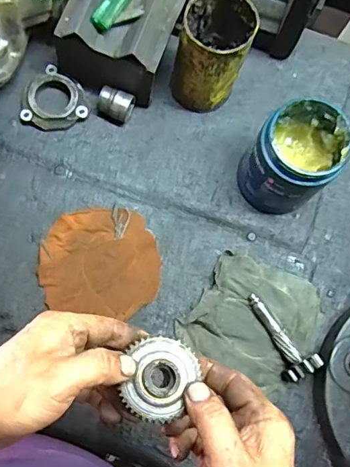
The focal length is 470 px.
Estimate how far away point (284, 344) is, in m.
0.49
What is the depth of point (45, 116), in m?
0.55
